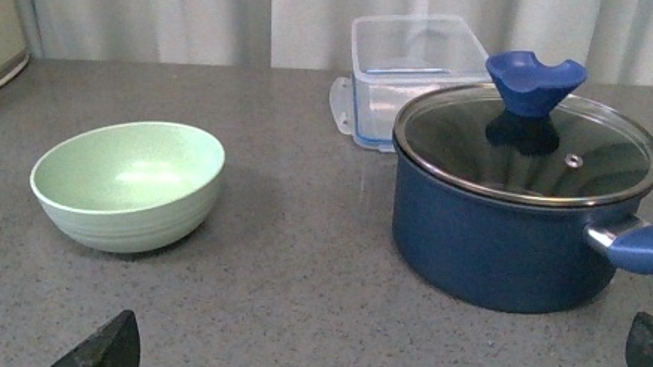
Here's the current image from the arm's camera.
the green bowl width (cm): 12.5
